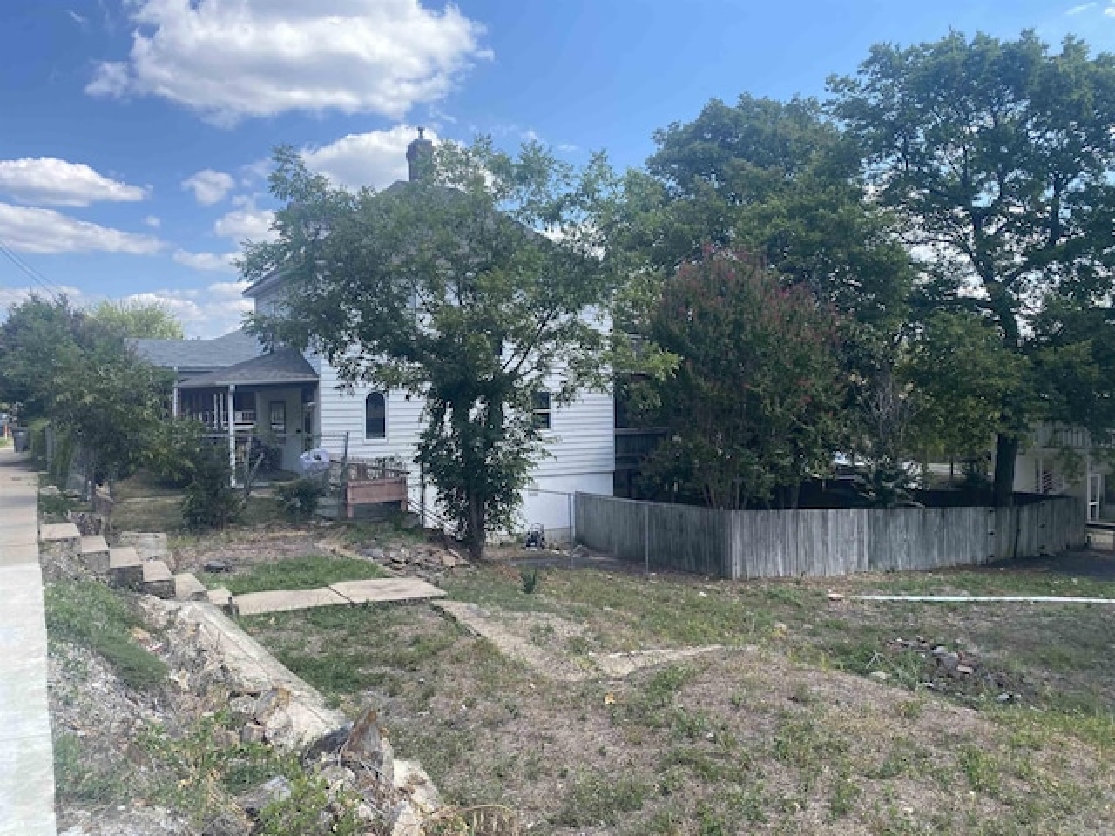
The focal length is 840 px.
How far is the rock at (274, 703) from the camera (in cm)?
509.0
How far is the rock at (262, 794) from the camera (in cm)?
354.9
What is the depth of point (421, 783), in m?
4.406
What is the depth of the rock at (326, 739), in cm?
428.9
